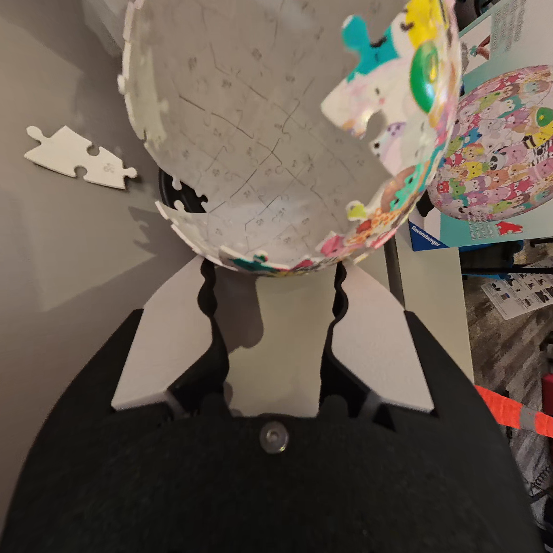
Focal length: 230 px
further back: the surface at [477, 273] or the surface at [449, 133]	the surface at [477, 273]
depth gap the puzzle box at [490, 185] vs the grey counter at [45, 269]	10 cm
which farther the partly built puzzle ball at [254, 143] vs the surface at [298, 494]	the partly built puzzle ball at [254, 143]
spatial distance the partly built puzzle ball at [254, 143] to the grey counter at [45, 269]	12 cm
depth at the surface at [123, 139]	13 cm
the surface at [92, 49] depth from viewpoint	13 cm
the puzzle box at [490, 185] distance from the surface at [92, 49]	31 cm
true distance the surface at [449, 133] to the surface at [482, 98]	22 cm
